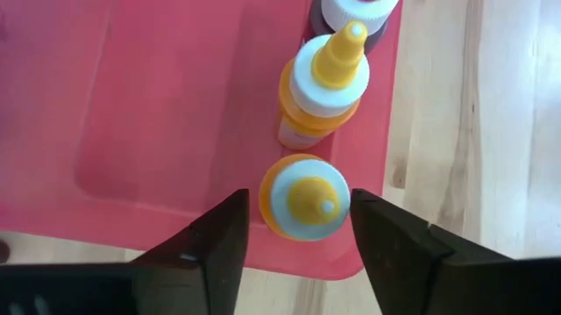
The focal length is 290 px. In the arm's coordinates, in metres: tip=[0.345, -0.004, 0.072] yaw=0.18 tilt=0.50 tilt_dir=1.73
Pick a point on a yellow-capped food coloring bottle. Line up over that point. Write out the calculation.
Yellow-capped food coloring bottle: at (304, 196)
Going straight down, the gripper lands at: (306, 205)
Offset right in the image ≈ -0.001 m
Offset up in the image ≈ 0.003 m
Image right, in the arm's axes = (cos(yaw), sin(yaw)) = (cos(0.18), sin(0.18)) = (0.984, 0.179)
Image up, in the arm's axes = (-sin(yaw), cos(yaw)) = (-0.179, 0.984)
Move = offset right * image right + offset up * image up = -0.001 * (0.984, 0.179) + 0.003 * (-0.179, 0.984) = (-0.002, 0.003) m
Target = tip + move = (0.345, -0.004) + (-0.002, 0.003) = (0.343, -0.001) m
Distance to move = sqrt((-0.002)^2 + 0.003^2) = 0.004 m
Lined up before the move (within 0.02 m)? 0.004 < 0.02, so yes
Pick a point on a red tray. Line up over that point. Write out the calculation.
Red tray: at (175, 114)
Going straight down, the gripper lands at: (306, 205)
Offset right in the image ≈ -0.079 m
Offset up in the image ≈ 0.058 m
Image right, in the arm's axes = (cos(yaw), sin(yaw)) = (cos(0.18), sin(0.18)) = (0.984, 0.179)
Image up, in the arm's axes = (-sin(yaw), cos(yaw)) = (-0.179, 0.984)
Move = offset right * image right + offset up * image up = -0.079 * (0.984, 0.179) + 0.058 * (-0.179, 0.984) = (-0.088, 0.043) m
Target = tip + move = (0.345, -0.004) + (-0.088, 0.043) = (0.257, 0.039) m
Distance to move = sqrt((-0.088)^2 + 0.043^2) = 0.098 m
Lined up before the move (within 0.02 m)? 0.098 >= 0.02, so no
